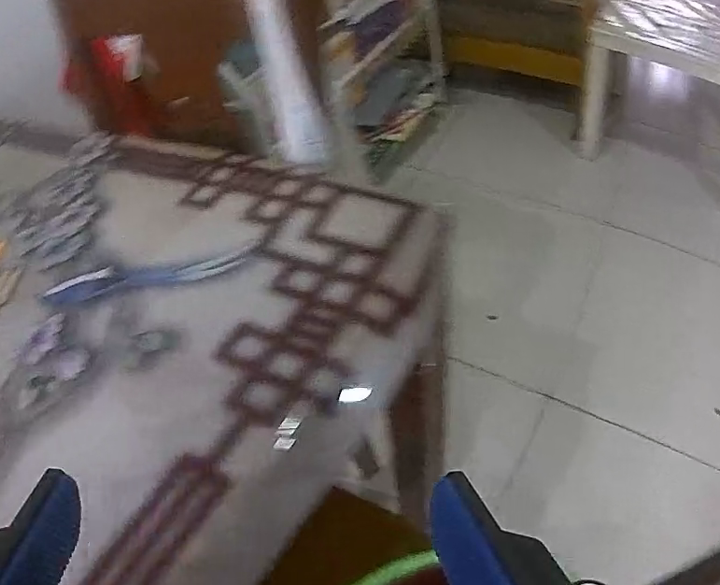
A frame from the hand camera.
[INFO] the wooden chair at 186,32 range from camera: 22.0 in
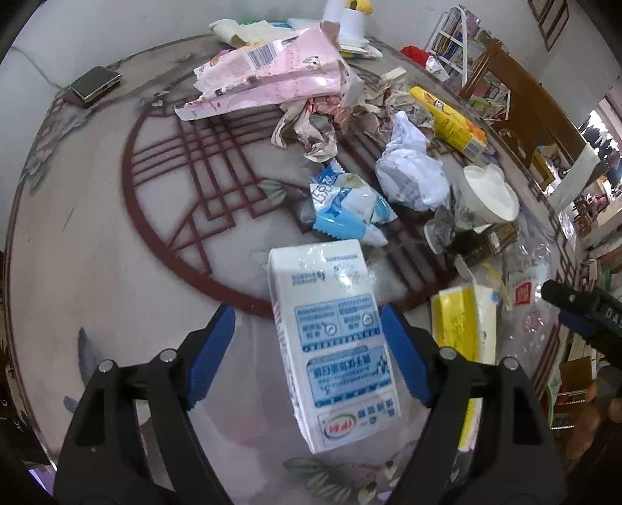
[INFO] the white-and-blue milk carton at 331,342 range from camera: 4.3 in
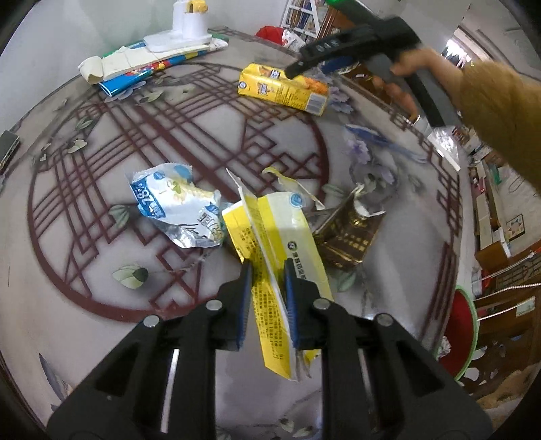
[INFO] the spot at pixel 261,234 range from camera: 4.5 in
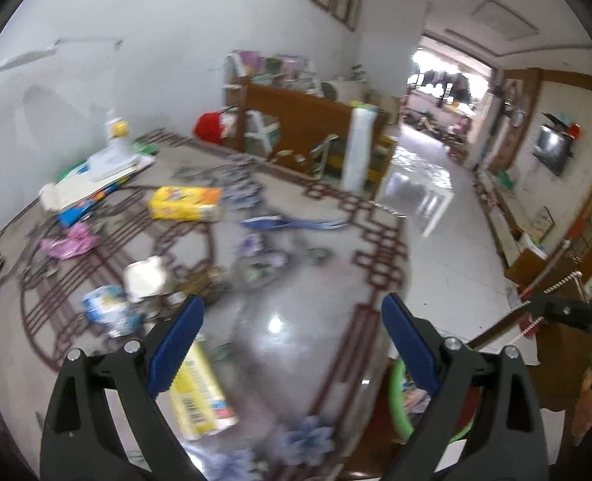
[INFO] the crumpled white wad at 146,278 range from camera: 8.6 in
